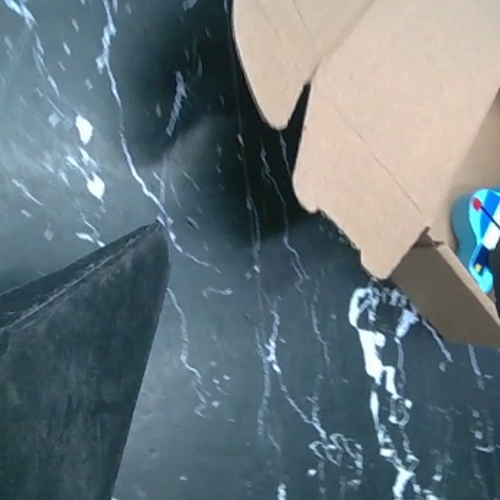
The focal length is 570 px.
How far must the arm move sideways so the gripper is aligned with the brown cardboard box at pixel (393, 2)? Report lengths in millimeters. Close to 29 millimeters right.
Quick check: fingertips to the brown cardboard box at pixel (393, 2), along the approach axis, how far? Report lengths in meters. Roughly 0.149 meters.
